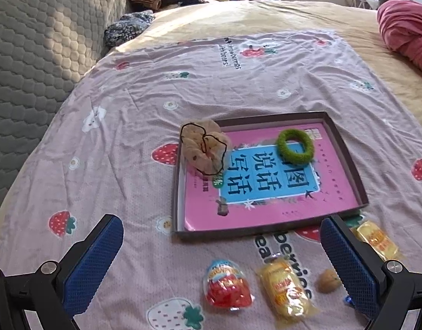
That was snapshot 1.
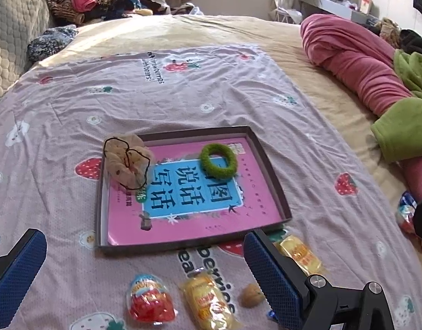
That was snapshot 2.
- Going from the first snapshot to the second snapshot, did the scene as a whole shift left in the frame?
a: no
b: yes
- b
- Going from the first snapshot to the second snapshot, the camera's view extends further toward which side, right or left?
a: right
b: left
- a
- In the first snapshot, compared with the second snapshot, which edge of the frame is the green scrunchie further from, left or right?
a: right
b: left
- b
